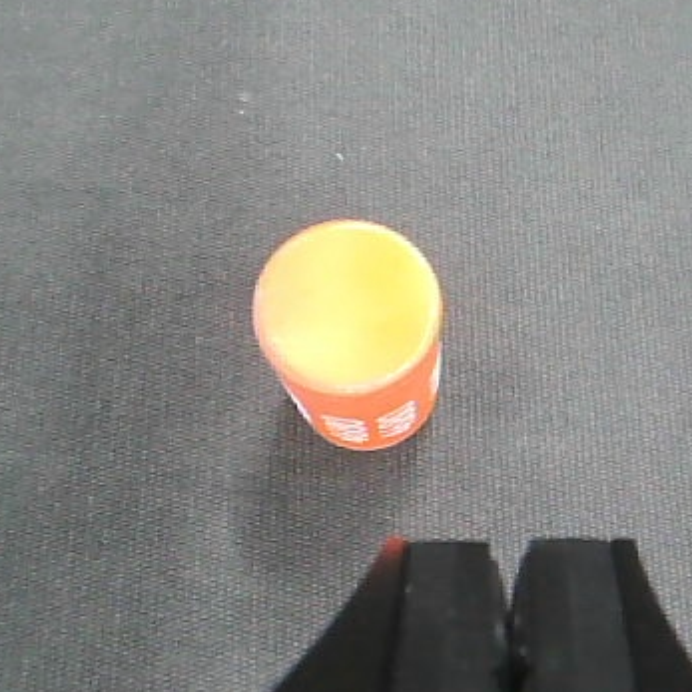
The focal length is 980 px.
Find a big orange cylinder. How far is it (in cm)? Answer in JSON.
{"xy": [347, 304], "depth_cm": 23.9}
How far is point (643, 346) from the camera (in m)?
0.321
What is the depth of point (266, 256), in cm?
32.2
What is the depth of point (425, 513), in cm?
30.2
